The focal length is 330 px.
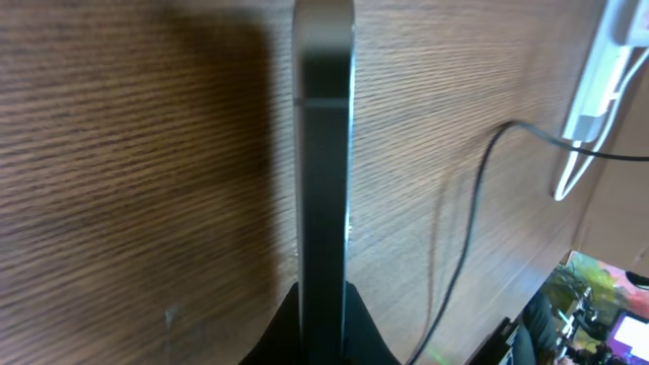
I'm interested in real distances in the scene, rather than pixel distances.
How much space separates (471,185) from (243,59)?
7.99 inches

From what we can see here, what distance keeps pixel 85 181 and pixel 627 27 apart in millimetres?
425

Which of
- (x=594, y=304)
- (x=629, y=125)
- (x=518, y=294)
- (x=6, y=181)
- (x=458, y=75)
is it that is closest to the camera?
(x=6, y=181)

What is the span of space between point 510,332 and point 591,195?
0.398 meters

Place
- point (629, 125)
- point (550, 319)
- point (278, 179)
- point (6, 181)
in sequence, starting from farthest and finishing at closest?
point (550, 319), point (629, 125), point (278, 179), point (6, 181)

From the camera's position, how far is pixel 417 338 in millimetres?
282

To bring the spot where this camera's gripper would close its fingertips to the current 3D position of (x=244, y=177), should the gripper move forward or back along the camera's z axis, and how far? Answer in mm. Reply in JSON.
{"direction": "forward", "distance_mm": 18}

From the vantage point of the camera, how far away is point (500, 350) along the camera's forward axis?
49.2 centimetres

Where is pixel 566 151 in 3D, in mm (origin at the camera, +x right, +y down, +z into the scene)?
(305, -40, 411)

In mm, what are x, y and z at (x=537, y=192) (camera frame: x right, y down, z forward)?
(252, 10, 386)

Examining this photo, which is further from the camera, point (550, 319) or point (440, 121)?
point (550, 319)

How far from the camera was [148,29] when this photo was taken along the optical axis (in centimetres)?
8.0

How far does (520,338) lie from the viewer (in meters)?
1.409

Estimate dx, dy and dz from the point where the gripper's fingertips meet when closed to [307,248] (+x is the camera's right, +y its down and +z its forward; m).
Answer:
(-0.002, -0.022, -0.036)

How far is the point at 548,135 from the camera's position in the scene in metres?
0.336

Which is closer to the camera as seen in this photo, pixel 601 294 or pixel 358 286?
pixel 358 286

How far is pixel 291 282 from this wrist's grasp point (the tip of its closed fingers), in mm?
56

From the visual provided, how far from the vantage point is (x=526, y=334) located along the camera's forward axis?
4.695 ft

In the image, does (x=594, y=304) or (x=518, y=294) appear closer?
(x=518, y=294)

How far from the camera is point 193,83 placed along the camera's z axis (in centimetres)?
9.2

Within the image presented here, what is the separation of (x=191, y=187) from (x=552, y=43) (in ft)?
0.964

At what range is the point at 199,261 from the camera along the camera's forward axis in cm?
11.2

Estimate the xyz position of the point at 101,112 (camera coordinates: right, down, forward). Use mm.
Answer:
(-55, -18, 80)

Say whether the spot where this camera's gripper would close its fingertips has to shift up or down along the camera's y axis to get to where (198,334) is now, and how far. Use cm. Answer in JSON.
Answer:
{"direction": "down", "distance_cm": 2.3}

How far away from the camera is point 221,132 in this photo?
10.2 cm

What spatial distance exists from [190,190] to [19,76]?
0.154 feet

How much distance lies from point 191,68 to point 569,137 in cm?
41.8
